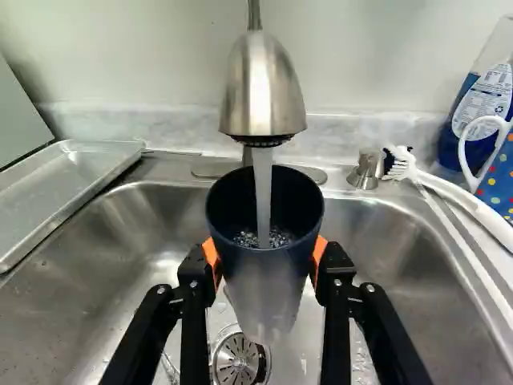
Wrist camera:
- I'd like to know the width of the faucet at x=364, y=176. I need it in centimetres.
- roughly 4.7 cm
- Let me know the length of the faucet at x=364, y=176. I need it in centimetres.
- roughly 6.9 cm
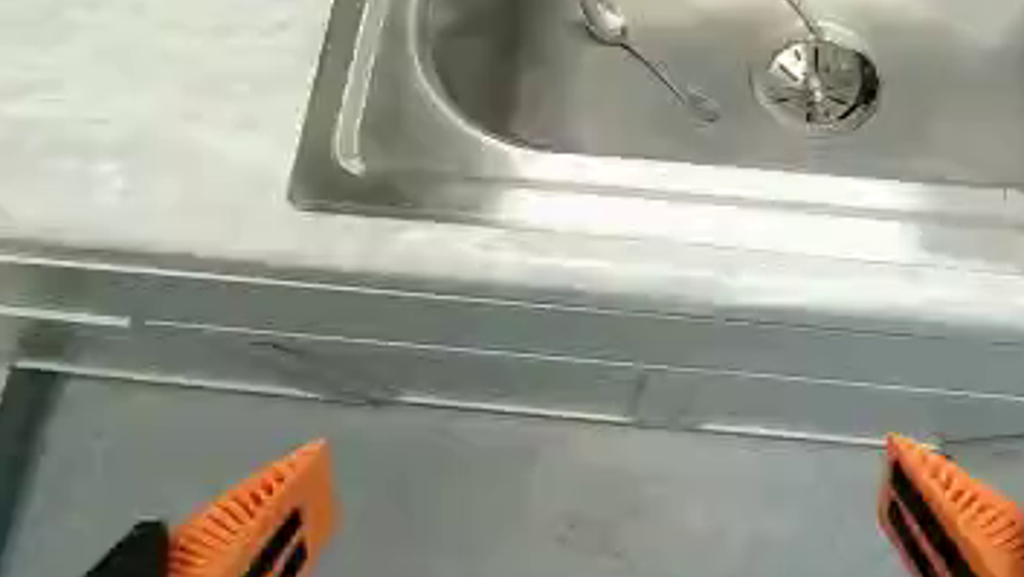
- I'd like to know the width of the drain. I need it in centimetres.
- roughly 10.6 cm
